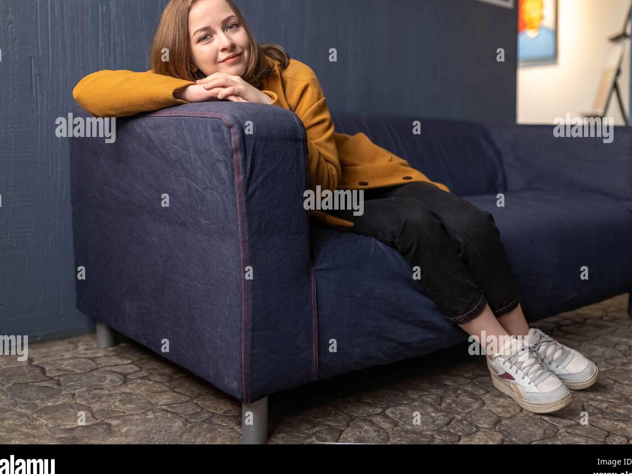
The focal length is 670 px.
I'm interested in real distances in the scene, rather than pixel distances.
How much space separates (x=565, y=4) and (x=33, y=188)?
16.3ft

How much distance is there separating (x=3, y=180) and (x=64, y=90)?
0.99ft

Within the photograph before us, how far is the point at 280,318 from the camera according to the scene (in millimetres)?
1268

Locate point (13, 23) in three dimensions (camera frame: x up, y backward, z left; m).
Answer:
(0.57, -1.83, 0.81)

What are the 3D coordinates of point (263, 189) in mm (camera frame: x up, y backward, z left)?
(85, -1218, 95)

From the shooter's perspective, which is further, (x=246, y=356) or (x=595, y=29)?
(x=595, y=29)

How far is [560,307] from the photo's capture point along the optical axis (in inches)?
74.2

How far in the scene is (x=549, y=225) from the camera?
1854mm

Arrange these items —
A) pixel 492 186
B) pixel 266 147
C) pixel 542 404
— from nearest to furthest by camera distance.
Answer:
pixel 266 147, pixel 542 404, pixel 492 186

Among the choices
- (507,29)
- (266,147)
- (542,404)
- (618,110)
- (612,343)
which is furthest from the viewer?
(618,110)

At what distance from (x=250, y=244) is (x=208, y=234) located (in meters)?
0.11

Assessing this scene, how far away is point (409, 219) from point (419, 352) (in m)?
0.30

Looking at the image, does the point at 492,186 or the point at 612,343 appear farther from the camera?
the point at 492,186

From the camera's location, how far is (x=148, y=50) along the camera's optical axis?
6.73ft

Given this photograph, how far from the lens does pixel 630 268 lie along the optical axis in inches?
82.2

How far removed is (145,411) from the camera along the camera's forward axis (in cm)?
148

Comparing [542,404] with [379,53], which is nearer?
[542,404]

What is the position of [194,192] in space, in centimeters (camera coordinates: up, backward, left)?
(9, -129, 23)

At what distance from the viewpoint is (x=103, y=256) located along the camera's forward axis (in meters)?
1.72

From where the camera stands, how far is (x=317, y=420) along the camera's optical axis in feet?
4.67

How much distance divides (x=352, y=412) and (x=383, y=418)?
0.07 m

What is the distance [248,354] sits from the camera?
1.23 metres

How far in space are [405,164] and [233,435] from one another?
2.93 feet
